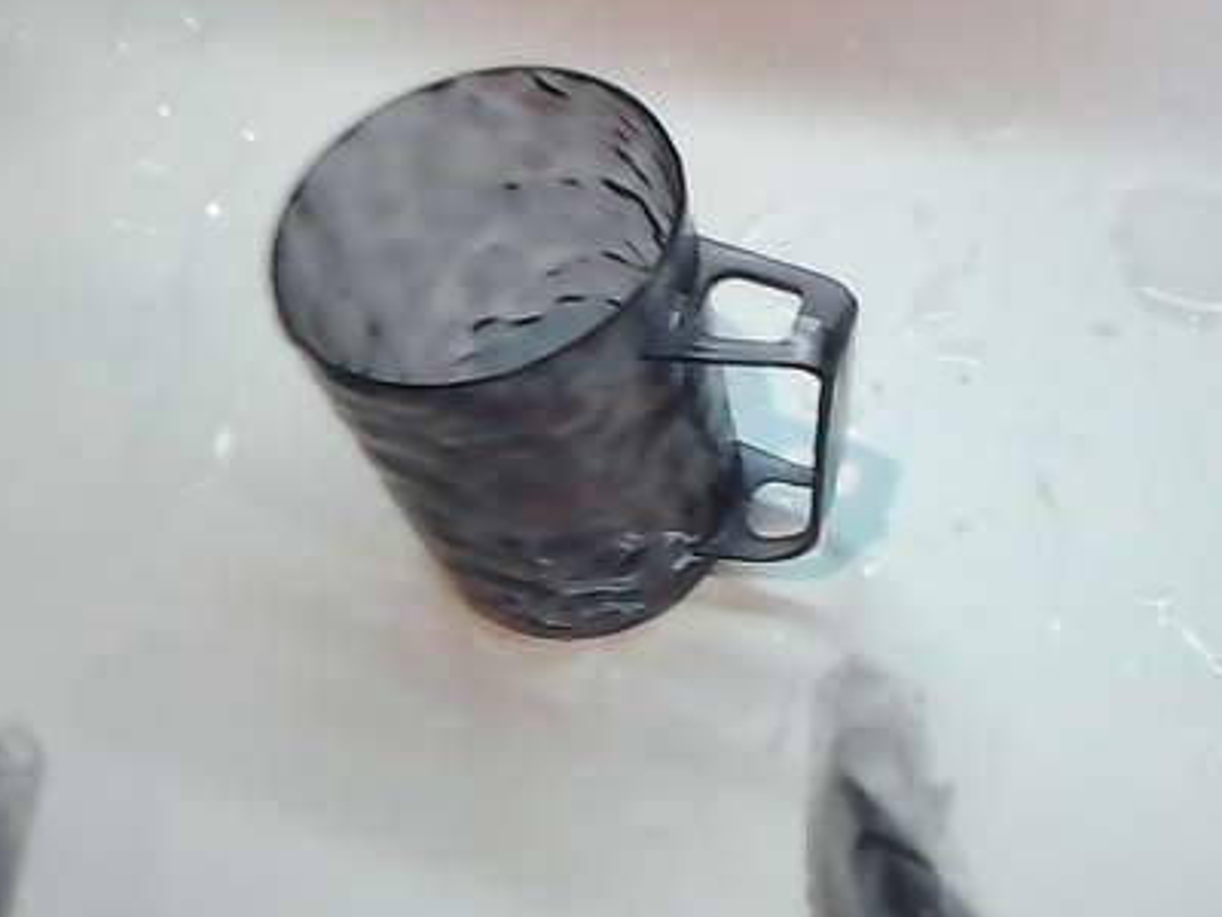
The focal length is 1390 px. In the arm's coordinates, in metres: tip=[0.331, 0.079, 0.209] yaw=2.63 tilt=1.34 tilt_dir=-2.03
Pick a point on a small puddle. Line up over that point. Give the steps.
Small puddle: pixel (1211, 249)
Spot straight below the gripper: below the picture
Error right in the picture ~ 0.127 m
Error up in the picture ~ 0.191 m
Picture right, in the arm's axes = (cos(yaw), sin(yaw)) = (cos(2.63), sin(2.63)) = (-0.872, 0.490)
Picture up, in the arm's axes = (-sin(yaw), cos(yaw)) = (-0.490, -0.872)
Move = error right * picture right + error up * picture up = 0.127 * (-0.872, 0.490) + 0.191 * (-0.490, -0.872) = (-0.204, -0.104) m
Goal = tip + move = (0.331, 0.079) + (-0.204, -0.104) = (0.127, -0.025) m
Distance to move = sqrt((-0.204)**2 + (-0.104)**2) = 0.229 m
Already lined up (within 0.02 m)? 0.229 >= 0.02, so no
